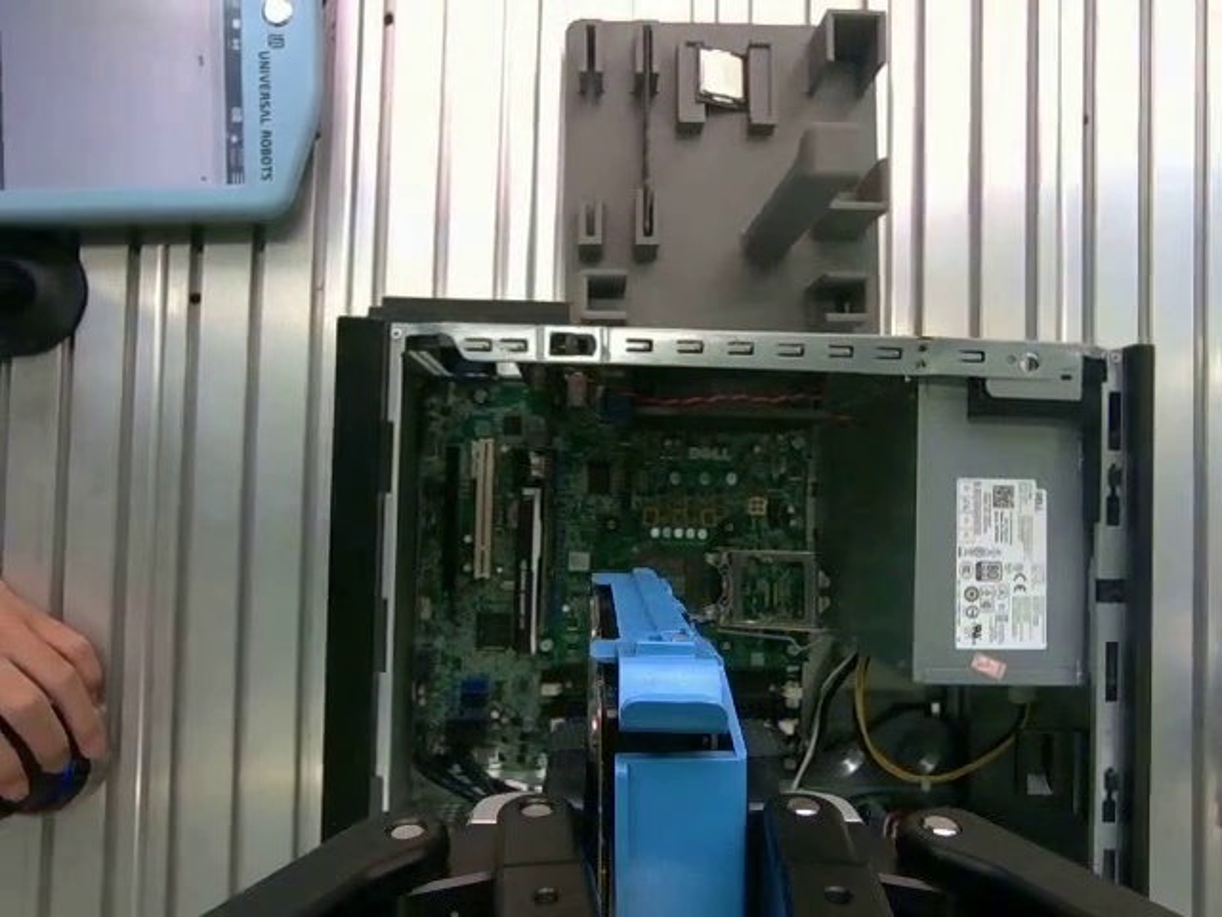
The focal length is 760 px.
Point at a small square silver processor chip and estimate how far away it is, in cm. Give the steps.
Location: (718, 85)
Edge pixels: (721, 50), (721, 106)
Size in the image = 106 - 50 = 56 px
Physical size ≈ 3.6 cm
Depth = focal length · physical size / size in the image = 760 · 3.6 / 56 = 48.9 cm
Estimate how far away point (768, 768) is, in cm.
13.5
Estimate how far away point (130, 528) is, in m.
0.485
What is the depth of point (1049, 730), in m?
0.352
